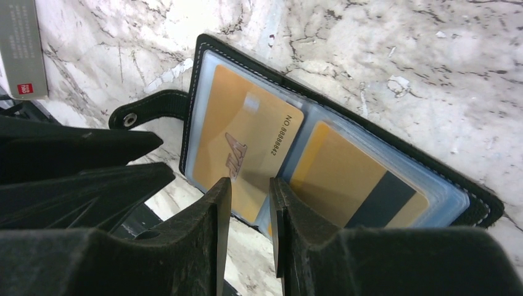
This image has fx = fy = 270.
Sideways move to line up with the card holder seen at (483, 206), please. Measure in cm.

9.0 cm to the right.

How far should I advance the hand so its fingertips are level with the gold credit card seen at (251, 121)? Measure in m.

Approximately 0.021 m.

